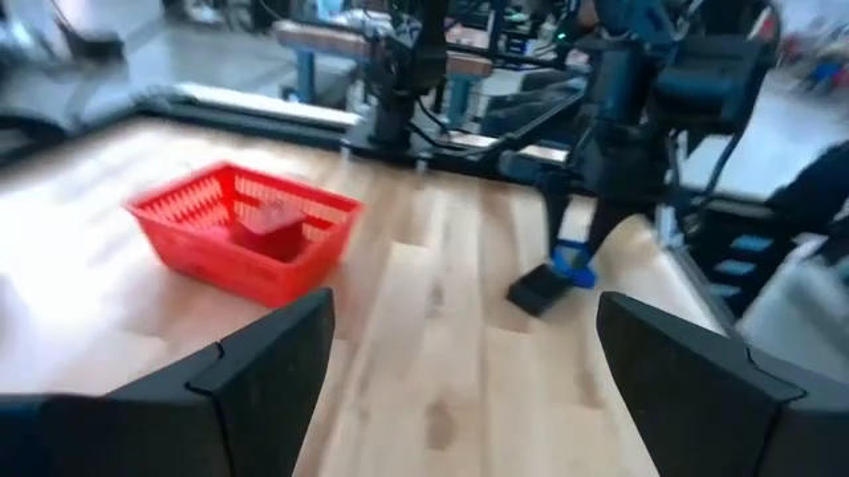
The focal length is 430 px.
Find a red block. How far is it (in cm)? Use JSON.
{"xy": [267, 232], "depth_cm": 32.6}
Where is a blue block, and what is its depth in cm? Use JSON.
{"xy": [581, 276], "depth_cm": 41.9}
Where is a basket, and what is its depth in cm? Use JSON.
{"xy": [216, 198], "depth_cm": 40.4}
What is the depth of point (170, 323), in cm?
31.0
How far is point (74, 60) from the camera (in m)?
3.09
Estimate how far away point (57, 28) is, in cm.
301.1
